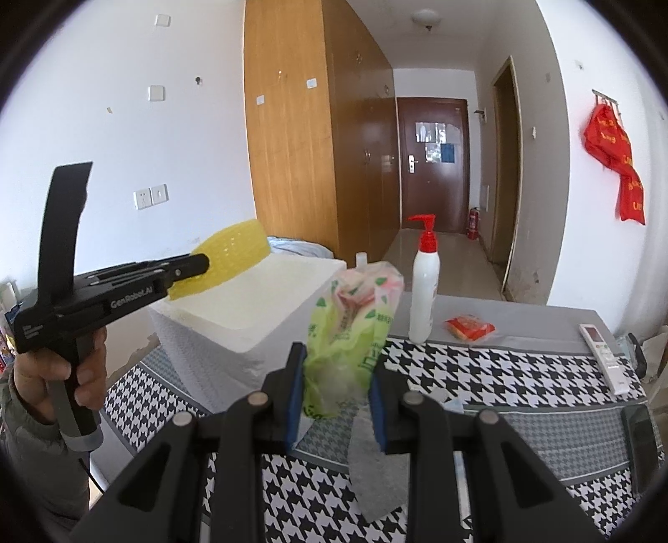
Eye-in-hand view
Between the spot at x=317, y=165 and the crinkled green-and-pink plastic bag at x=351, y=326, the one more in the foreground is the crinkled green-and-pink plastic bag at x=351, y=326.
The crinkled green-and-pink plastic bag at x=351, y=326 and the black-and-white houndstooth tablecloth at x=493, y=376 are 12.4 inches apart.
The spot at x=246, y=155 sits 56.9 inches from the camera.
How much farther the black-and-white houndstooth tablecloth at x=493, y=376 is than the spot at x=320, y=381 from the camera: 7.9 inches.
Depth comparison of the spot at x=250, y=123 and the spot at x=146, y=220: the farther is the spot at x=250, y=123.
The nearer to the camera, of the spot at x=489, y=137 and the spot at x=214, y=270, is the spot at x=214, y=270.
